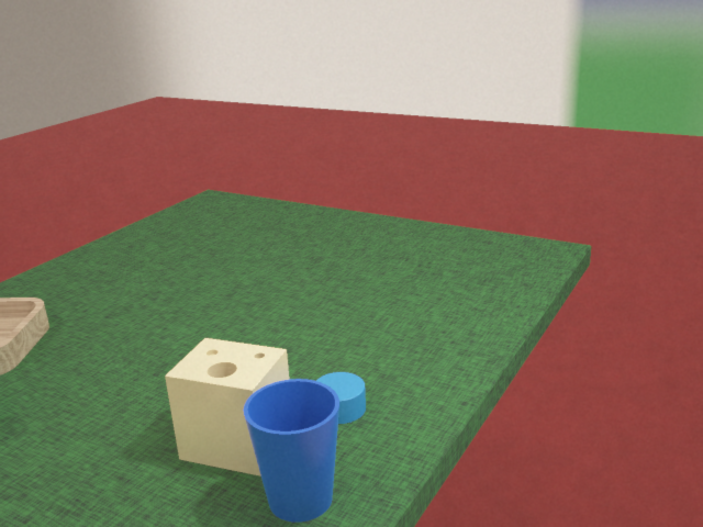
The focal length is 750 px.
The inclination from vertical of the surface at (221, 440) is 0°.
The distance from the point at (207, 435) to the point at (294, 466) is 10.8 cm.
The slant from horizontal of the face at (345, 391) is 0°.
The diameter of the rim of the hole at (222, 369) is 2.3 cm.
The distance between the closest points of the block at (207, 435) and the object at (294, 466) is 0.9 cm.
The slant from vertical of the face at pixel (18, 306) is 2°.
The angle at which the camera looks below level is 23°.
